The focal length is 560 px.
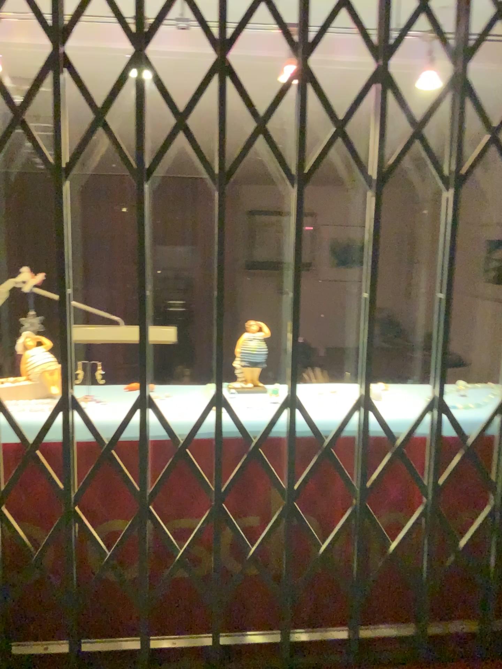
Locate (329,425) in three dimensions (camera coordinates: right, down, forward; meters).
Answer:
(0.17, 0.21, 1.16)

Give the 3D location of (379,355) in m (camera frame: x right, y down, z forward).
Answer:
(1.00, 0.22, 4.32)

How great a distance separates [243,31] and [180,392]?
1157 mm

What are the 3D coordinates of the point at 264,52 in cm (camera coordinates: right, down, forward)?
(5, -89, 180)

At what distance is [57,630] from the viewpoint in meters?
1.21

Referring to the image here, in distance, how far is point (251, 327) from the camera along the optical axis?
4.93 feet

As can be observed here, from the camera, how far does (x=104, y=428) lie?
1.14 meters

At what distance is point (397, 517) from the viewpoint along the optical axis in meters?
1.25

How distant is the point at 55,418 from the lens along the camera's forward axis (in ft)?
3.76

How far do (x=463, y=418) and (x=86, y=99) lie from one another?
104cm

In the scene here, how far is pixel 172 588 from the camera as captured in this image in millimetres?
1229

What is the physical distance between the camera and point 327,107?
1.08 m

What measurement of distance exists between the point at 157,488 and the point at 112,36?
135 centimetres

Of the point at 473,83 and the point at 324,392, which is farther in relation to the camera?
the point at 473,83

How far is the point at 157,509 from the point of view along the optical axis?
1191 millimetres

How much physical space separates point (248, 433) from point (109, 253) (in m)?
3.25

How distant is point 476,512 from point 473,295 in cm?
285

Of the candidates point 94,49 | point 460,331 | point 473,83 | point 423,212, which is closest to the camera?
point 94,49

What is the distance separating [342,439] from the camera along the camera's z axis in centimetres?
125

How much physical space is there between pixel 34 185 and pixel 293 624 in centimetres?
366

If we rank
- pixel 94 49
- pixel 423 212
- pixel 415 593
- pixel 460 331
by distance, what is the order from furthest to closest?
pixel 423 212 > pixel 460 331 > pixel 94 49 > pixel 415 593

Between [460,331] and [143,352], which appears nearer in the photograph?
[143,352]

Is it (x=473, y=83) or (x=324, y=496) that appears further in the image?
(x=473, y=83)
